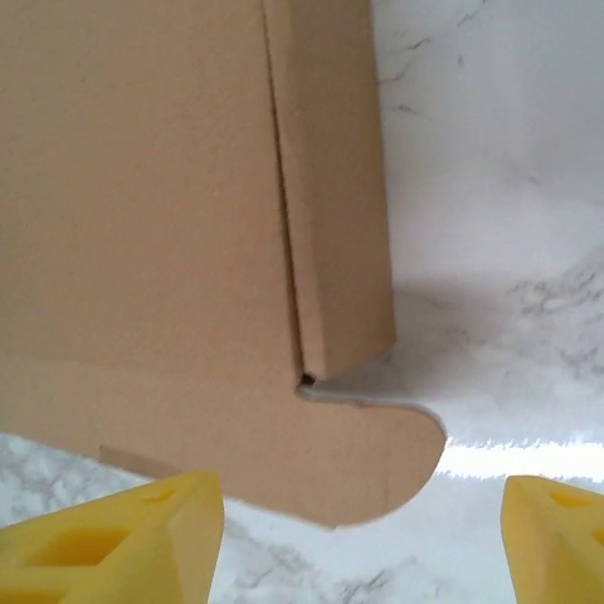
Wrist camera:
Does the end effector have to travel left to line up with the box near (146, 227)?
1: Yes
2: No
1
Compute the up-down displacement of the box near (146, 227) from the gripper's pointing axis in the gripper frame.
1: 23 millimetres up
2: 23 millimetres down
1
